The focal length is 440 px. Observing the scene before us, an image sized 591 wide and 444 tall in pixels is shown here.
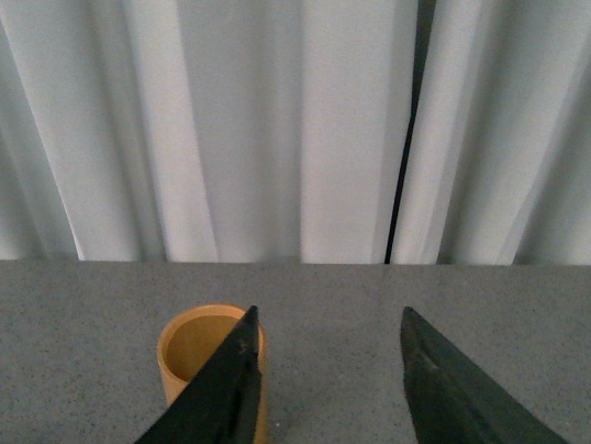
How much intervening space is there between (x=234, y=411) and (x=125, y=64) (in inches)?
20.30

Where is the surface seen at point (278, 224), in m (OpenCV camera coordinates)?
(-0.024, 0.004, 0.615)

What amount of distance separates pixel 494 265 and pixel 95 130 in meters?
0.56

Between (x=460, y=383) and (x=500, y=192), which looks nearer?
(x=460, y=383)

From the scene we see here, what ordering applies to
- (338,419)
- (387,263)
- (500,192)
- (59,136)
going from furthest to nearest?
(387,263), (500,192), (59,136), (338,419)

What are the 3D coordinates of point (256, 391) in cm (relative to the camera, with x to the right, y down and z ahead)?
(-0.9, 3.7, 9.5)

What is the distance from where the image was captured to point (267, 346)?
48.7cm

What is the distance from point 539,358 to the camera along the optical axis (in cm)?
48.4

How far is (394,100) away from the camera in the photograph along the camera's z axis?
1.590 feet

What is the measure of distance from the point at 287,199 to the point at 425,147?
0.19 m

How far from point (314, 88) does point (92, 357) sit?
0.38 m

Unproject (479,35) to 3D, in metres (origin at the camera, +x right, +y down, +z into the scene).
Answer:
(0.187, -0.189, 0.445)

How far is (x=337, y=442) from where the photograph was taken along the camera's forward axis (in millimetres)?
392

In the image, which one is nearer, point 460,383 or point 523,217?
point 460,383

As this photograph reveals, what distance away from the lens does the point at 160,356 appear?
305 millimetres

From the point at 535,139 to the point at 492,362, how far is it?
258 millimetres

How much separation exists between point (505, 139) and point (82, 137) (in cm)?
50.6

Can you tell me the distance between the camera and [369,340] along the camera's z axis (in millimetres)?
500

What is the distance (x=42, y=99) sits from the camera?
0.48 meters

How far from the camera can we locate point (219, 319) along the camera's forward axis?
13.89 inches

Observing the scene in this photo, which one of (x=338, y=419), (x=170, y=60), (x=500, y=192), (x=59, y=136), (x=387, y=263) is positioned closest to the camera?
(x=338, y=419)

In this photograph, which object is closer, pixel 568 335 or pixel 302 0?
pixel 302 0

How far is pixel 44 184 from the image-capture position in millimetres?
609
